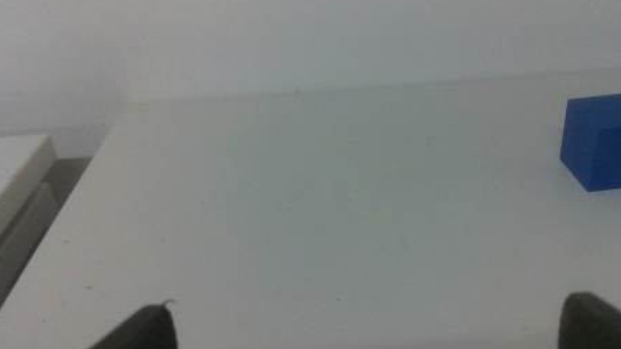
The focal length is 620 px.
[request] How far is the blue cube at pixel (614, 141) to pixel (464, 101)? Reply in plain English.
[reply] The real-world distance between the blue cube at pixel (614, 141) and pixel (464, 101) is approximately 179 mm.
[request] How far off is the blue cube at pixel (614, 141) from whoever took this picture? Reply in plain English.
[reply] The distance from the camera to the blue cube at pixel (614, 141) is 405 mm.
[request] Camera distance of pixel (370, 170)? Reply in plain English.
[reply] Relative to the camera, pixel (370, 170) sits at a depth of 478 mm.
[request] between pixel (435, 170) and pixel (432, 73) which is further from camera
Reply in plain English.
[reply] Given pixel (435, 170) and pixel (432, 73), the farther one from the lens is pixel (432, 73).
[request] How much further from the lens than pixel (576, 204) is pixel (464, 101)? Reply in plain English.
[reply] Along the viewing axis, pixel (464, 101) lies beyond pixel (576, 204) by 151 mm.
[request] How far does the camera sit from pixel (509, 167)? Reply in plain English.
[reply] From where the picture was taken, pixel (509, 167) is about 464 mm away.
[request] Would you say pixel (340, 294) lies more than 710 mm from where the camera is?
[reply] no
